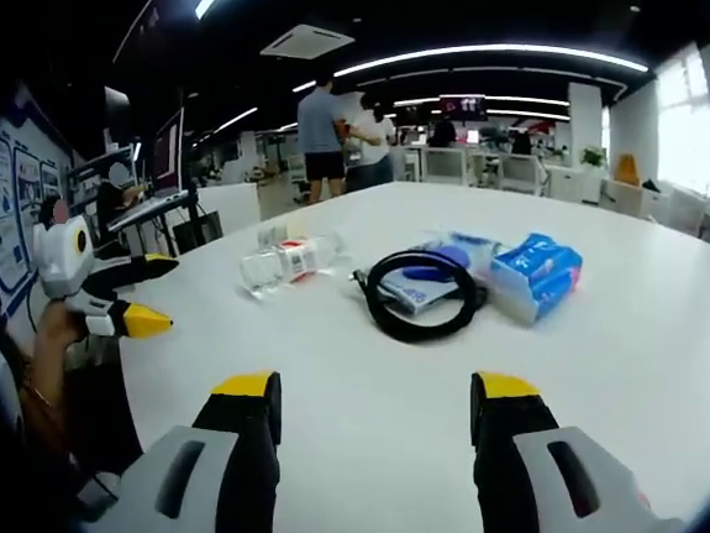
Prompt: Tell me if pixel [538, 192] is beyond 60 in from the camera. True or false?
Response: true

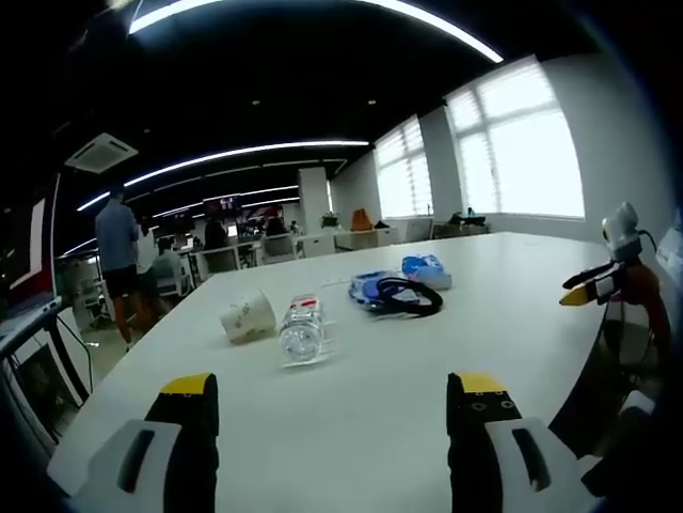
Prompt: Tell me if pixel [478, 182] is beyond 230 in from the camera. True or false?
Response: false

